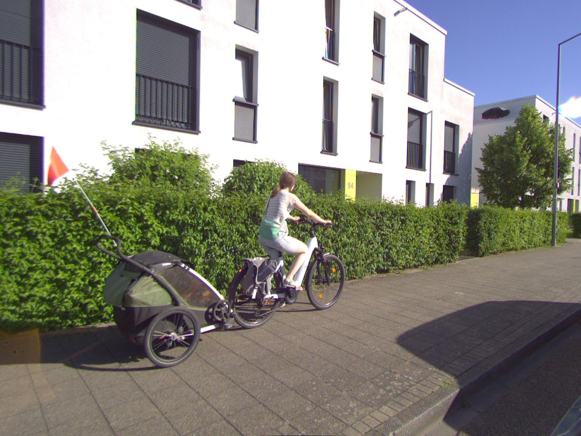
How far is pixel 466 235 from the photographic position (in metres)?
11.0

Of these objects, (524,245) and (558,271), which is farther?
(524,245)

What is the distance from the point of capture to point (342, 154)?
38.7 feet

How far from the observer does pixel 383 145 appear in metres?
13.2

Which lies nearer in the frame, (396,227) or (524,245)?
(396,227)

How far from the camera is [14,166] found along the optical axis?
6.74 m

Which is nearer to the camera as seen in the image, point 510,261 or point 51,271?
point 51,271

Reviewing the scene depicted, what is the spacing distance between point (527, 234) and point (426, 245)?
7273 mm

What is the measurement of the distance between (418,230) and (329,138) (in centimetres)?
480

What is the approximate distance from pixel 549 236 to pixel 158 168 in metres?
15.7

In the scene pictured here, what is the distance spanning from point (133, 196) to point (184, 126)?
4.71 metres

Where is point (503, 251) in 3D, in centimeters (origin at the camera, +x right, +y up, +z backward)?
(698, -107, -1156)

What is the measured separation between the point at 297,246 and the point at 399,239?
4.13m

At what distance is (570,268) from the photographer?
28.5 feet

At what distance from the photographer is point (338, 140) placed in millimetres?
11667

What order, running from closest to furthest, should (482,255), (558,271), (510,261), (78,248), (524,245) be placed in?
1. (78,248)
2. (558,271)
3. (510,261)
4. (482,255)
5. (524,245)

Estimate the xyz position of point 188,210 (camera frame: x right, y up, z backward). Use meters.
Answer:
(-1.33, 0.10, -4.76)

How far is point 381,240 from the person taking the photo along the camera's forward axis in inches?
300

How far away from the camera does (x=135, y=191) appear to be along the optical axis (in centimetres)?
442

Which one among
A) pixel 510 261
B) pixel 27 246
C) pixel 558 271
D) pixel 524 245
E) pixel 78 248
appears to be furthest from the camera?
pixel 524 245

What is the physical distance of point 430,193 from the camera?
15.7 metres

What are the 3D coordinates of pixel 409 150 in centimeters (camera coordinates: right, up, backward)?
(486, 268, -1455)

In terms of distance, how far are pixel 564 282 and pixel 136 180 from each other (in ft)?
26.2
